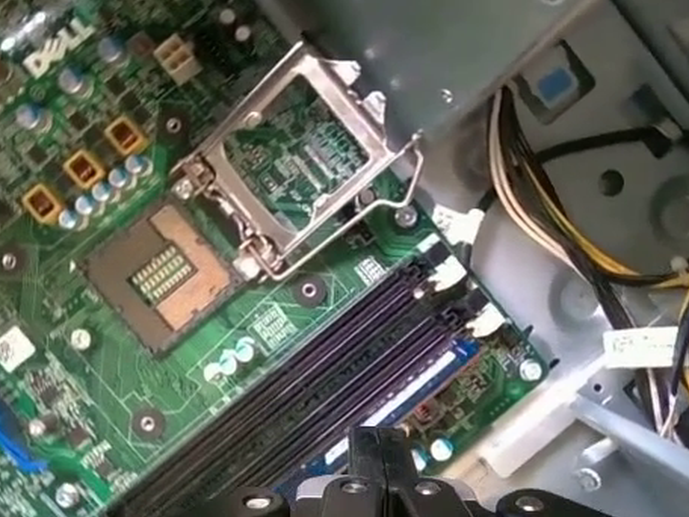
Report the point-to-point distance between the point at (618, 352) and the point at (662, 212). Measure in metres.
0.067 meters
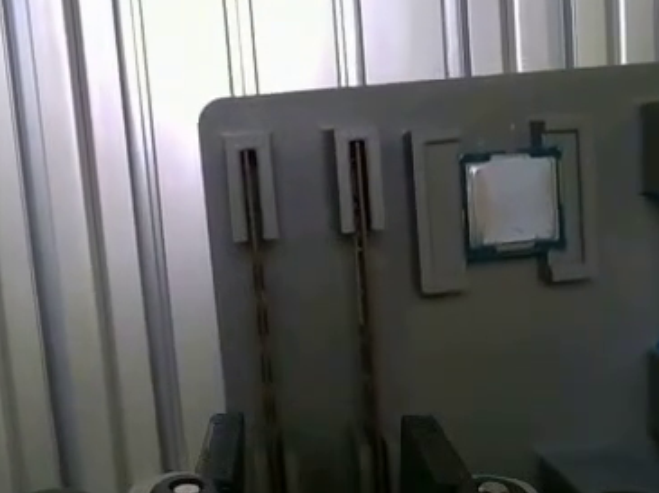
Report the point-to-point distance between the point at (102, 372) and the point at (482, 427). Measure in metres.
0.144 meters
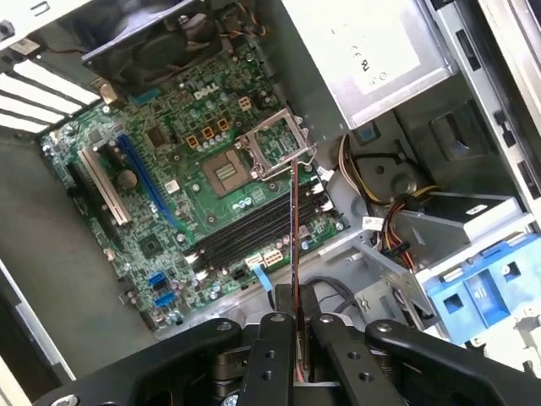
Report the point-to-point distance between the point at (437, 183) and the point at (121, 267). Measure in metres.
0.350 meters
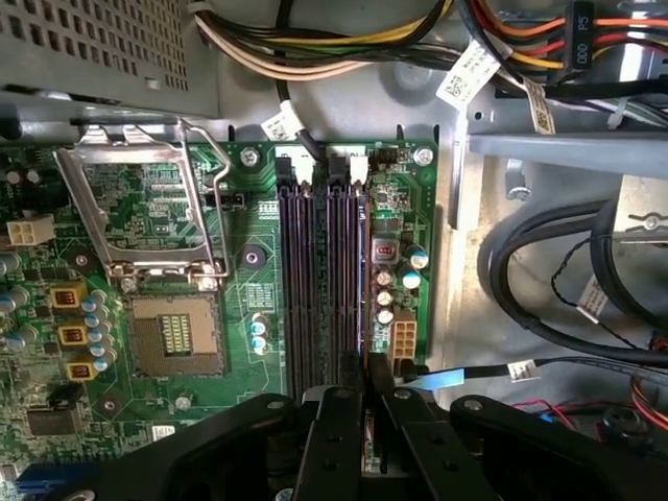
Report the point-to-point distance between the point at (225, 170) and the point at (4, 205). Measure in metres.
0.102 meters
